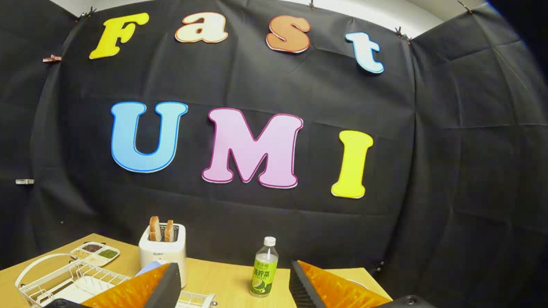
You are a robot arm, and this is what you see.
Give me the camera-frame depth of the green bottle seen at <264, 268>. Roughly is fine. 49 cm.
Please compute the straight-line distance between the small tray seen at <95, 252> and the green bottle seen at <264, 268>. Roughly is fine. 56 cm.
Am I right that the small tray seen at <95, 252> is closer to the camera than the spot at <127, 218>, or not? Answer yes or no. Yes.
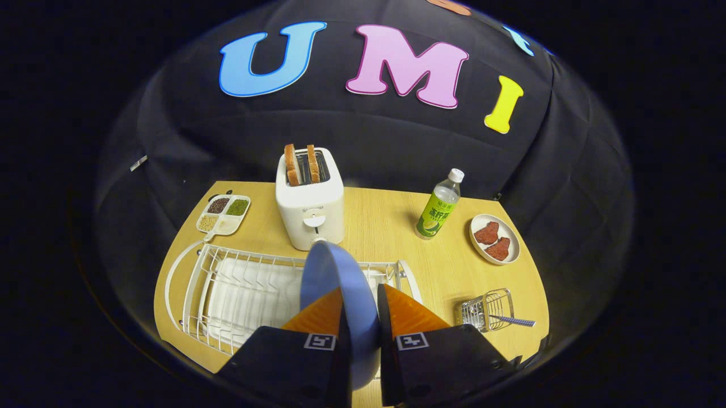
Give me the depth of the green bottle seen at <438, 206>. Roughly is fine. 38 cm.
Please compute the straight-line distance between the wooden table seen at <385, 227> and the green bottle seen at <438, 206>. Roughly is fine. 16 cm.
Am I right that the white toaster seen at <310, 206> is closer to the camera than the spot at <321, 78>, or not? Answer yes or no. Yes.
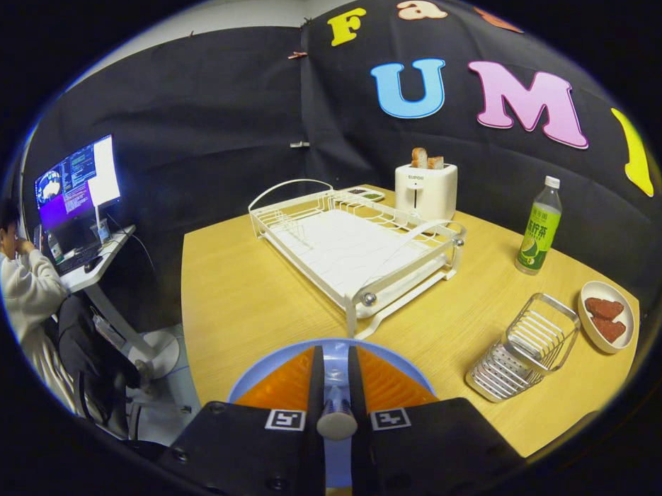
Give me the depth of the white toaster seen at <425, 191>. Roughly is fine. 44 cm.
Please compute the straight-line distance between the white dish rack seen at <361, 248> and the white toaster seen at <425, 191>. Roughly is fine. 19 cm.
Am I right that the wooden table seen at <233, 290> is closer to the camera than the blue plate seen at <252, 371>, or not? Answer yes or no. No.
